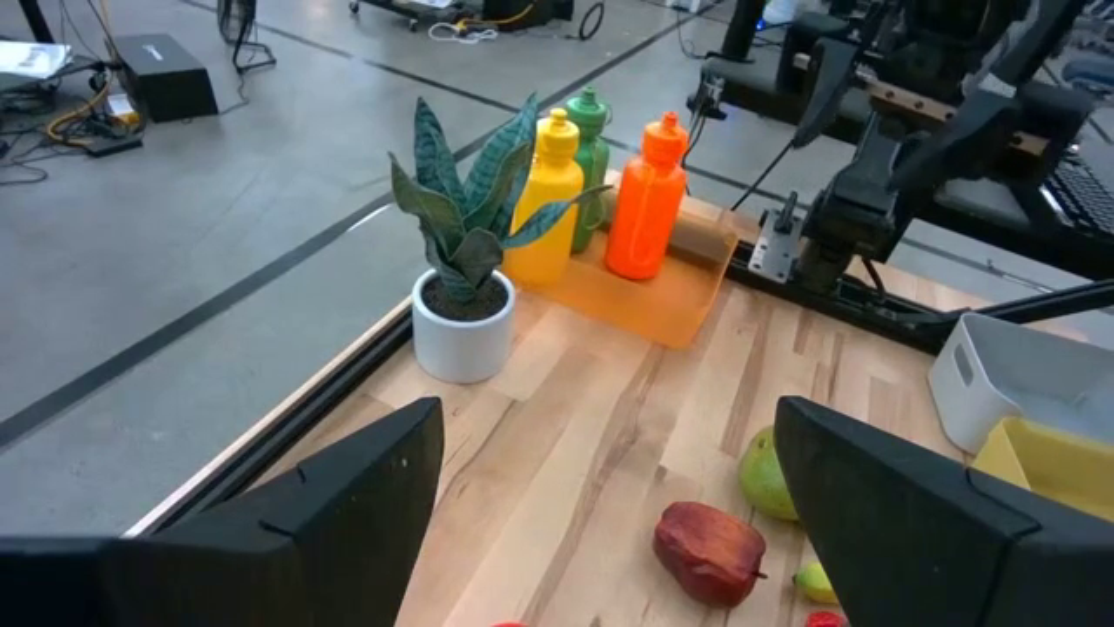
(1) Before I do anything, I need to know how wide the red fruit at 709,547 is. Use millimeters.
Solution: Side to side, the width of the red fruit at 709,547 is about 74 mm.
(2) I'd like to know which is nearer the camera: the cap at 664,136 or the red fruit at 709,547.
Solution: In the comparison between the cap at 664,136 and the red fruit at 709,547, the closer to the camera is the red fruit.
